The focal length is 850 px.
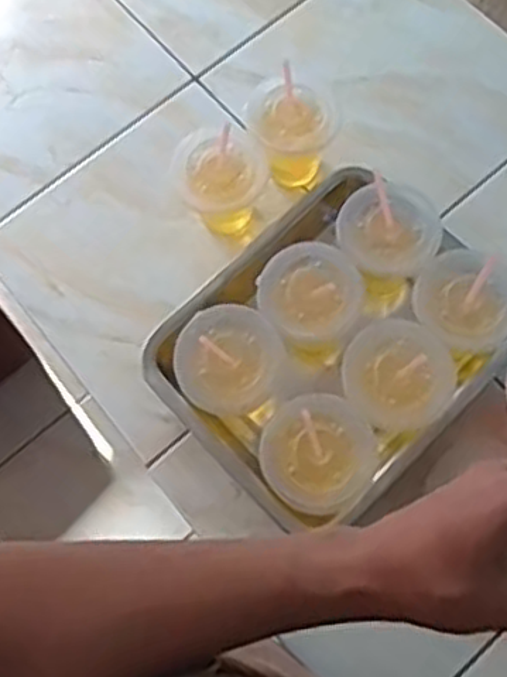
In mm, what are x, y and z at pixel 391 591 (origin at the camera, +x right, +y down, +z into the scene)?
(71, 129, 463)

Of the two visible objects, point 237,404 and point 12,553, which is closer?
point 12,553

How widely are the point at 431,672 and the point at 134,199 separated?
20.14 inches

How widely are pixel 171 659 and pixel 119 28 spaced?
728mm

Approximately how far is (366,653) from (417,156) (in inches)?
18.80

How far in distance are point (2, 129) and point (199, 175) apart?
0.899 ft

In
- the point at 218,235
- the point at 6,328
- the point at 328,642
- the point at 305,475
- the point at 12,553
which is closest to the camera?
the point at 12,553

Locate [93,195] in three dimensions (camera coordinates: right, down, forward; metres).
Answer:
(-0.167, -0.149, 0.878)

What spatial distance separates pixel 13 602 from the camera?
16.52 inches

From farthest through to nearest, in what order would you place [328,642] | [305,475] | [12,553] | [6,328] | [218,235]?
[6,328]
[218,235]
[328,642]
[305,475]
[12,553]

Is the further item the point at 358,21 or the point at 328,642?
the point at 358,21

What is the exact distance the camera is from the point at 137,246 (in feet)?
2.806

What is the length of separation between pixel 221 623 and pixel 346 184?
48.3 cm

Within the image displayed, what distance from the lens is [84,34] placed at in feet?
3.116

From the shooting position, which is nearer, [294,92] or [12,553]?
[12,553]

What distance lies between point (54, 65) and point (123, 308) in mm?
309

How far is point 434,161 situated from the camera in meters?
0.881

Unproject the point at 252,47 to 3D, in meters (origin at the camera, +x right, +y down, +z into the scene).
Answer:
(-0.001, -0.330, 0.938)

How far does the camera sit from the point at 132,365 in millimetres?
844

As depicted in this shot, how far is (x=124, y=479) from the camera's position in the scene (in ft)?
4.799

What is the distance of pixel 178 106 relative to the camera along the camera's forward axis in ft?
2.998

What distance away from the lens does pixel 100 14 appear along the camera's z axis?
3.136 feet

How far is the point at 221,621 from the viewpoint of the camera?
1.478 ft
